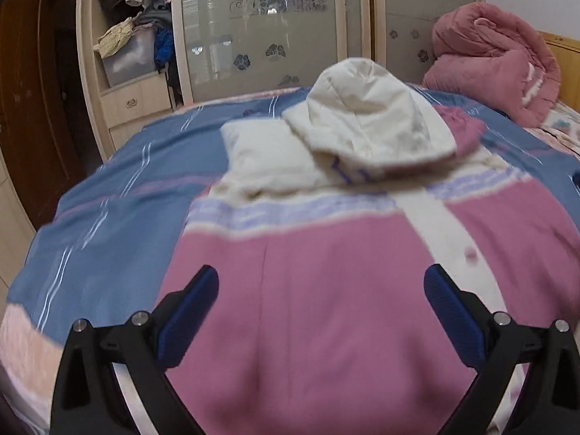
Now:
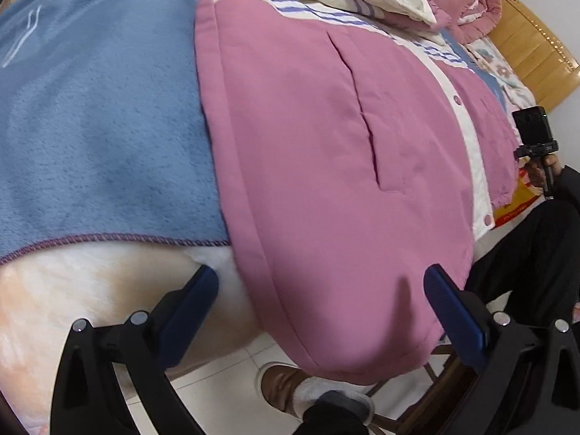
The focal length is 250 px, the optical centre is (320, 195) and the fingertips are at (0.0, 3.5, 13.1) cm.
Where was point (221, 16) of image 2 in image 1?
[176, 259]
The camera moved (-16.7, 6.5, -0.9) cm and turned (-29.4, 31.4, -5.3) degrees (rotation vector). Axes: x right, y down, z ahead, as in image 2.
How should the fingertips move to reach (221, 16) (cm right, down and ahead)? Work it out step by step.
Match in image 1: (176, 259)
Lens distortion: too large to triangulate
Depth: about 11.5 cm
Right of the camera: about -6.1 cm
Down from the camera: about -11.0 cm
Offset = (right, down, depth) - fingertips = (-6.1, -11.0, 11.5) - (0.0, 3.5, 13.1) = (-6.1, -14.5, -1.6) cm
Would the fingertips close on that exact spot? no
